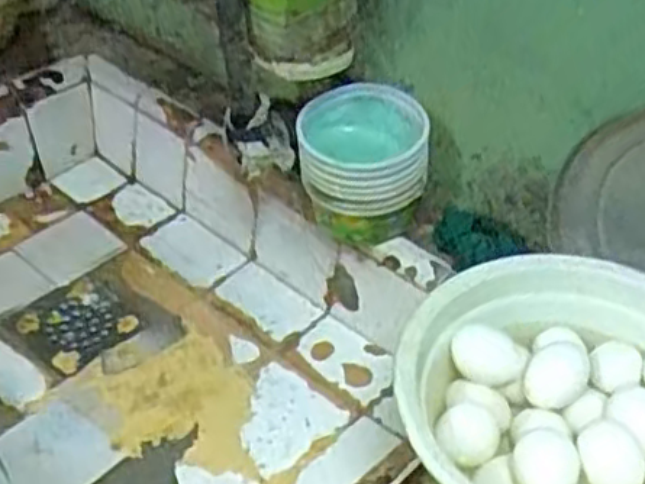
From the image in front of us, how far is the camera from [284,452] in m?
0.78

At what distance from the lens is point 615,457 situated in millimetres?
583

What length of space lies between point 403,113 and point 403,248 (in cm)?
12.1

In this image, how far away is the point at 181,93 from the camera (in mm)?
1030

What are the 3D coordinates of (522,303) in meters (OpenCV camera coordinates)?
(0.151, 0.047, 0.671)

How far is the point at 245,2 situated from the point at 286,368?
1.119 ft

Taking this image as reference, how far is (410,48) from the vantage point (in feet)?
2.63

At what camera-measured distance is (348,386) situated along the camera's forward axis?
83.2 centimetres

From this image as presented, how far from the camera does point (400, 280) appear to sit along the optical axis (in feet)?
2.75

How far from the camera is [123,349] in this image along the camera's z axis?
85.7 centimetres

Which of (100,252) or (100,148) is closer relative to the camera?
(100,252)

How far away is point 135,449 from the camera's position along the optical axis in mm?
780

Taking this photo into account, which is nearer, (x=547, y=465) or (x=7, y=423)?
(x=547, y=465)

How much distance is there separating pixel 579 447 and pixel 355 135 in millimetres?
356

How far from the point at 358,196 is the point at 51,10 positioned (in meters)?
0.48

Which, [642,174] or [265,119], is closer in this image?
[642,174]

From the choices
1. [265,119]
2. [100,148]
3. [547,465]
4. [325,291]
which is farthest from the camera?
[100,148]

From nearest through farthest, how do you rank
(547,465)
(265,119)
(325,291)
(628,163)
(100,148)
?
(547,465) → (628,163) → (265,119) → (325,291) → (100,148)

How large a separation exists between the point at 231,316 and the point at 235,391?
9.4 cm

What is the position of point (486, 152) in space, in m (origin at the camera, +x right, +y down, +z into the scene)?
(0.145, -0.079, 0.792)

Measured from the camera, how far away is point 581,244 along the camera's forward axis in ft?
2.37

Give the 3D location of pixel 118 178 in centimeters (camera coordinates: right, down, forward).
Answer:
(-23.3, -7.2, 104.2)

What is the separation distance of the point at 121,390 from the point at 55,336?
0.10 m
